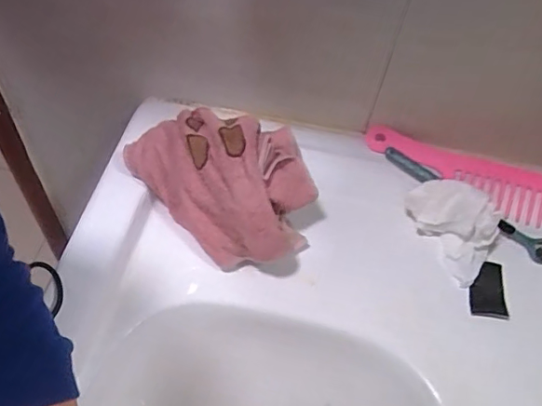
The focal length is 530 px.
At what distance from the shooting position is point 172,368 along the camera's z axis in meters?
0.511

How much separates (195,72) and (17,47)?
226 millimetres

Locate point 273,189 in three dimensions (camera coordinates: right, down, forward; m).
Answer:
(0.002, -0.012, 0.494)

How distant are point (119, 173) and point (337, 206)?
0.765ft

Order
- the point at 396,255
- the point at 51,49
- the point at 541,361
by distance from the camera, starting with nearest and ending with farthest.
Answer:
the point at 541,361 < the point at 396,255 < the point at 51,49

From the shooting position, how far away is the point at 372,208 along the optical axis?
57.1 cm

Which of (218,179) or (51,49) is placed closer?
(218,179)

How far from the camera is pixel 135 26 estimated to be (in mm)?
561

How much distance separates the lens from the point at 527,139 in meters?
0.583

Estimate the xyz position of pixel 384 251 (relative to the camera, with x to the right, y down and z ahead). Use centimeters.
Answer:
(11.4, 5.1, 55.2)

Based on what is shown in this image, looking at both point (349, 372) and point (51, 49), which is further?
point (51, 49)

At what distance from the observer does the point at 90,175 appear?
73.5 cm

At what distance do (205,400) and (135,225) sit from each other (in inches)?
7.50

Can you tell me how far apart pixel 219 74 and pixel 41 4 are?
209 mm

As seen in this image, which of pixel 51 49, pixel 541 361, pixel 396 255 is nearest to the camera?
pixel 541 361

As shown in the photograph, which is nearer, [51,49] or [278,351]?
[278,351]

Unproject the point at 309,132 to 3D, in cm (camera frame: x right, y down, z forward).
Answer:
(4.1, -7.7, 59.9)

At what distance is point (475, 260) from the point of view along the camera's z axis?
20.91 inches

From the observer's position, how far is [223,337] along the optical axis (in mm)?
508

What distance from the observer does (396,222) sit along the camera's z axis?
56.4 centimetres

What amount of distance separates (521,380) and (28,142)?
2.123ft

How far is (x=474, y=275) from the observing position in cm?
52.9

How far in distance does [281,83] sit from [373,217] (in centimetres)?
17.3
